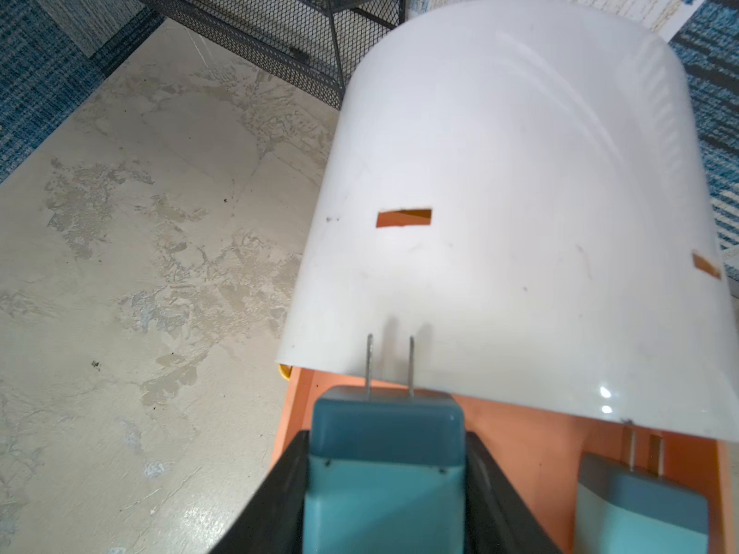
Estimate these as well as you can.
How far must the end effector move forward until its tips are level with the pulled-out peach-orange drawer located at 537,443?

4.5 cm

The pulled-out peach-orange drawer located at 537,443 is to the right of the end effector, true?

yep

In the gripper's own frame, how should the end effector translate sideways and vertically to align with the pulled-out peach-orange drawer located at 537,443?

right: 7.6 cm and down: 5.5 cm

